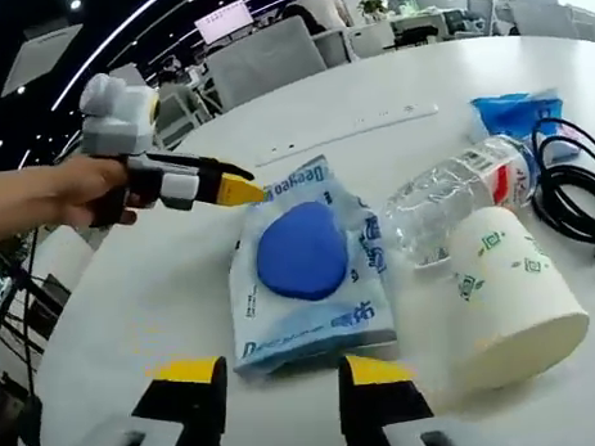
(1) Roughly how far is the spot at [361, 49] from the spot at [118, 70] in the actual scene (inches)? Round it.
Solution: Around 175 inches, point to point.
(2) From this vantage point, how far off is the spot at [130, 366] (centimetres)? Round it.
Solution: 22 centimetres, roughly.
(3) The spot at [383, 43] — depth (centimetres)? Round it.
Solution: 251 centimetres.
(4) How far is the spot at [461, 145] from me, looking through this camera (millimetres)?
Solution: 274 millimetres, roughly.
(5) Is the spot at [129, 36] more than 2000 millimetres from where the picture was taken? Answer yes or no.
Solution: Yes
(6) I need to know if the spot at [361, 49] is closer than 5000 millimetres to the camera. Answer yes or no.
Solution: Yes
